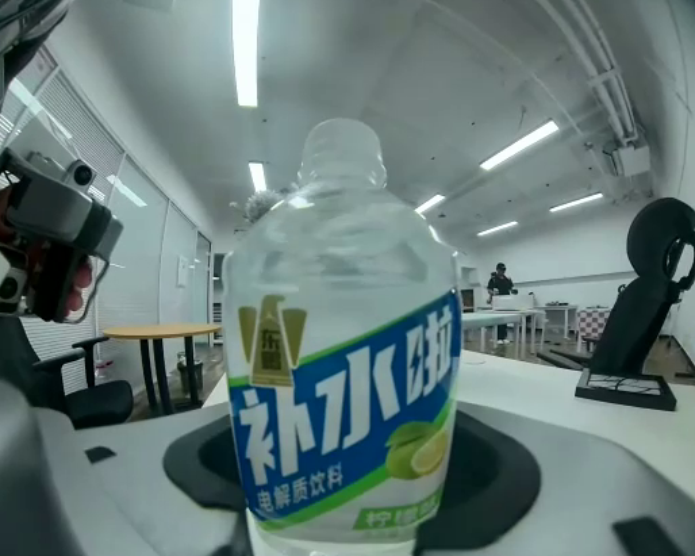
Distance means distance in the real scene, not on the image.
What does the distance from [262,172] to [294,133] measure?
931 millimetres

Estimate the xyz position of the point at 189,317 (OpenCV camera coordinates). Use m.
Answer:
(-2.774, 0.644, 3.029)

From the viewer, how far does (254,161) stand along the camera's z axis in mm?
2560

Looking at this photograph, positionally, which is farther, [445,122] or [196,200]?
[196,200]

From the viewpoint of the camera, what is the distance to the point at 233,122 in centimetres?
251.8

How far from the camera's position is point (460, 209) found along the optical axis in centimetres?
518.9

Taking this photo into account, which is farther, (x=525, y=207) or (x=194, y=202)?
(x=525, y=207)

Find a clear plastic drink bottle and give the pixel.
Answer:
[342,395]

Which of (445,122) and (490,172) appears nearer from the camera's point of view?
(445,122)

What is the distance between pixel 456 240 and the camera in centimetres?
609.1

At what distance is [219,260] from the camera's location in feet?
15.631

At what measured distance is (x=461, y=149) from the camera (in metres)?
3.218

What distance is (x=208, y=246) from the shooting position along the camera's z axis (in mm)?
4092

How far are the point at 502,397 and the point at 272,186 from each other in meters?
5.153

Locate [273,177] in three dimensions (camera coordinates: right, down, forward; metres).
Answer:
(-1.581, -2.192, 4.116)

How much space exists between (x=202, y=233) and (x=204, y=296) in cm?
133.2

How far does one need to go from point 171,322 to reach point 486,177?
6323 millimetres

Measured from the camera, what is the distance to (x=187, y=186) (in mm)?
2860
